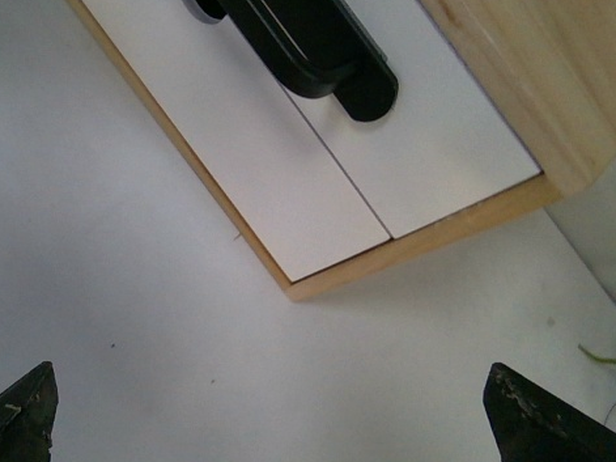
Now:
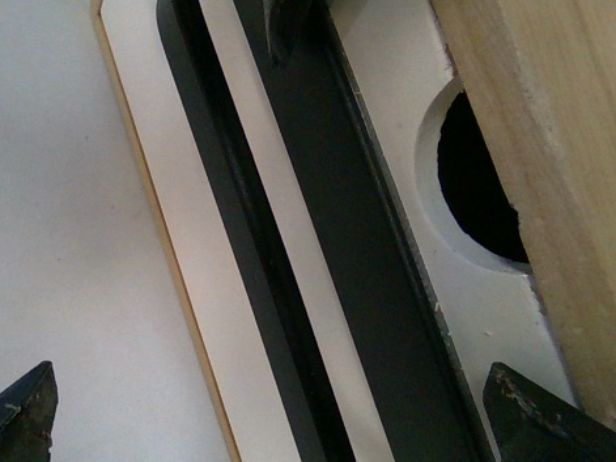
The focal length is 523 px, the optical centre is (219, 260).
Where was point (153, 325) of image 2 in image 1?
[125, 119]
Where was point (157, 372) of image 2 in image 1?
[139, 150]
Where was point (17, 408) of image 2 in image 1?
on the gripper
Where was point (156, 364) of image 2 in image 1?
[136, 145]
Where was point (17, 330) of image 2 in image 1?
[27, 138]
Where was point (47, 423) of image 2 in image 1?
on the gripper
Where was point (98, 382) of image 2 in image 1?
[99, 164]
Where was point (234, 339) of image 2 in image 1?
[186, 87]
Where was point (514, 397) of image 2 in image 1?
on the gripper
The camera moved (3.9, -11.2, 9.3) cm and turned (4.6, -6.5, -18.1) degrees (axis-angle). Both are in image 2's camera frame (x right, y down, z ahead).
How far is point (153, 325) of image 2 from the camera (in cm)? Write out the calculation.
In image 1: (125, 119)
Lens distortion: small
With the camera's turn undone = (125, 119) rotated by (-4.6, 6.5, 18.1) degrees = (226, 151)
Parallax in y = 151 - 325 = -174 px
Pixels from centre = 151 - 260 = -109 px
Depth = (focal length * move down - pixels from centre * move ahead) / parallax = (523 * (-11.2) - (-109) * 9.3) / (-174) = (-5857.6 - (-1013.7)) / (-174) = -4843.9 / (-174) = 27.8 cm
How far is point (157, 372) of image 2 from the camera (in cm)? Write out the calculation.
In image 1: (139, 150)
Lens distortion: small
With the camera's turn undone = (139, 150) rotated by (-4.6, 6.5, 18.1) degrees = (229, 184)
Parallax in y = 184 - 372 = -188 px
Pixels from centre = 184 - 260 = -76 px
Depth = (focal length * move down - pixels from centre * move ahead) / parallax = (523 * (-11.2) - (-76) * 9.3) / (-188) = (-5857.6 - (-706.8)) / (-188) = -5150.8 / (-188) = 27.4 cm
